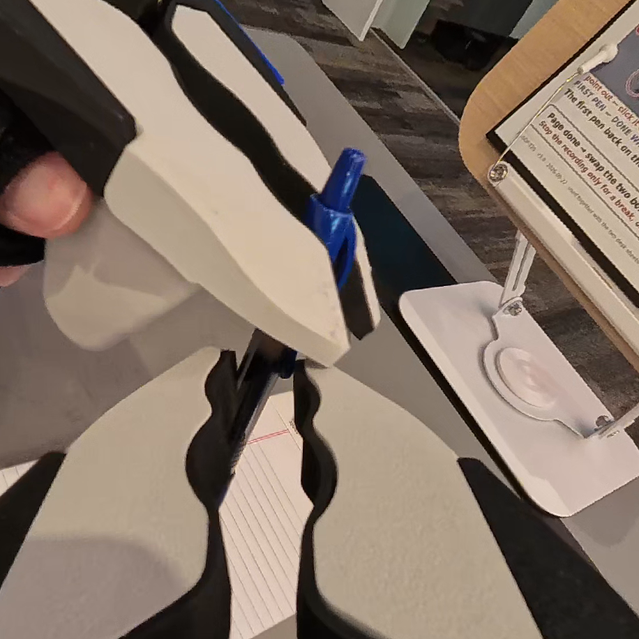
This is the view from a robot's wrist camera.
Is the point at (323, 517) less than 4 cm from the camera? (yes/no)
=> no
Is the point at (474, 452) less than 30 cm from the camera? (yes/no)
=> no
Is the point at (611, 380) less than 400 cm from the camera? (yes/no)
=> yes
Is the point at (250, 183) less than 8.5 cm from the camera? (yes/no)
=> no
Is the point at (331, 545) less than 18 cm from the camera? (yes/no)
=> yes
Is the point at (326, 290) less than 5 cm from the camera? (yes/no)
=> no
